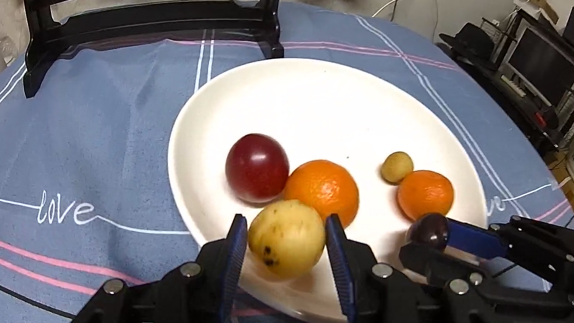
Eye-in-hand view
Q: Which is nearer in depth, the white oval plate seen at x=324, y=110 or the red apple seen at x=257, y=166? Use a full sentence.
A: When the white oval plate seen at x=324, y=110 and the red apple seen at x=257, y=166 are compared by distance to the camera, the closer is the red apple.
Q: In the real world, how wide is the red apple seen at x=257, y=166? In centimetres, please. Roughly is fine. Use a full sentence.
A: From the image, the width of the red apple seen at x=257, y=166 is estimated at 4cm.
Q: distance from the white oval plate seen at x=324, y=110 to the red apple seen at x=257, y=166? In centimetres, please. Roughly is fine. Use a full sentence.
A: The direct distance between the white oval plate seen at x=324, y=110 and the red apple seen at x=257, y=166 works out to 13cm.
